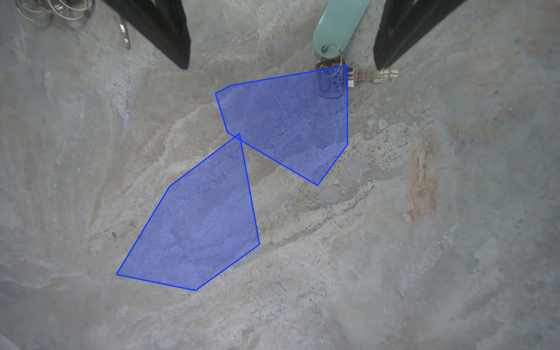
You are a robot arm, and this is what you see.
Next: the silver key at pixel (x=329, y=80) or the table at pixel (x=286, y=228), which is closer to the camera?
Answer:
The silver key
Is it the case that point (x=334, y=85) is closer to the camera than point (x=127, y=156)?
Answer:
Yes
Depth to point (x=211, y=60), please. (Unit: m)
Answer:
0.143 m
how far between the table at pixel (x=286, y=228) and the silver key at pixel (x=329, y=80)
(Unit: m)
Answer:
0.107 m
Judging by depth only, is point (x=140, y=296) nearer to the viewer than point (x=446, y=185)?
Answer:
No
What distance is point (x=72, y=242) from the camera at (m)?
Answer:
0.201 m
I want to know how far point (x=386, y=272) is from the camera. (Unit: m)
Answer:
0.149 m
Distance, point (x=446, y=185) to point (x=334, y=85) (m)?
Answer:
0.099 m
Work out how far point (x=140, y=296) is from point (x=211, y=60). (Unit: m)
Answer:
0.221 m
